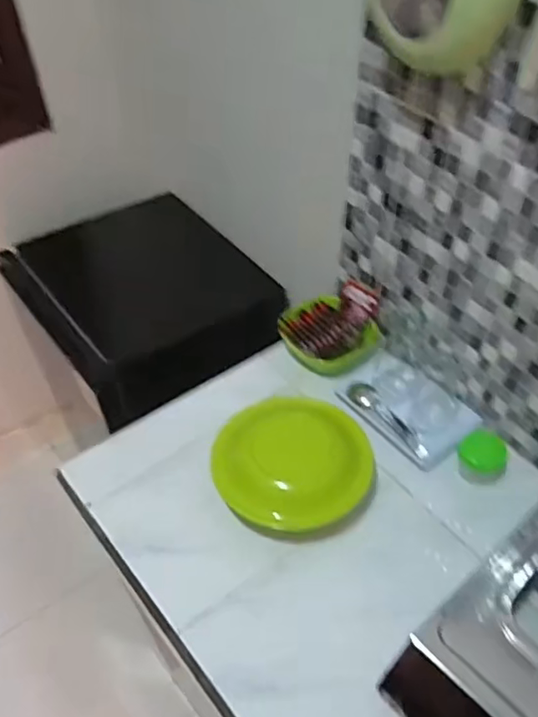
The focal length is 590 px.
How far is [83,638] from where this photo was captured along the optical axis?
4.896 ft

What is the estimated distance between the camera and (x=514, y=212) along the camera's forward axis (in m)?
0.762

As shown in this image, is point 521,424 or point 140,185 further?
point 140,185

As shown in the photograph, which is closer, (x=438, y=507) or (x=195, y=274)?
(x=438, y=507)

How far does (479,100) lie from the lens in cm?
74.4

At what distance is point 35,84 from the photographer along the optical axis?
147.2cm

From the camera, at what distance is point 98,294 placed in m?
1.724

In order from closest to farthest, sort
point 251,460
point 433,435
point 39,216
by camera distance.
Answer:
1. point 251,460
2. point 433,435
3. point 39,216

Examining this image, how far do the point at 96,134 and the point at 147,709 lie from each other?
4.629 feet

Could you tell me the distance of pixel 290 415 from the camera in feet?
2.753

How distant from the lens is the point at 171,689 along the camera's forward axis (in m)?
1.320

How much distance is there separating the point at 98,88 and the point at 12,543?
1.339m

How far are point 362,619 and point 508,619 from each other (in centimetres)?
19.2

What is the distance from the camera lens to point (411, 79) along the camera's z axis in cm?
81.3

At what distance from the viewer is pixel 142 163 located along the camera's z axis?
161.0 cm

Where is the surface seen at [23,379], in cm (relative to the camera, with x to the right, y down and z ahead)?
(-72.6, 8.4, 182.3)

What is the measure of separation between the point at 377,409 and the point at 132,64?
1.019 meters

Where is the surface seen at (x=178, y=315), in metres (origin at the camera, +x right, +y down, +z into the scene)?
(-0.253, -0.102, 1.754)

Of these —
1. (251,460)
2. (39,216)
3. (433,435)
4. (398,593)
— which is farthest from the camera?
(39,216)

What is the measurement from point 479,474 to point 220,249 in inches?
40.98

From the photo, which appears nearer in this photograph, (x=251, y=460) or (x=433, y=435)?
(x=251, y=460)

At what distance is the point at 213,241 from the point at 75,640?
1.139 m

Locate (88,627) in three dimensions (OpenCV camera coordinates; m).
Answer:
(-0.484, 0.730, 1.505)
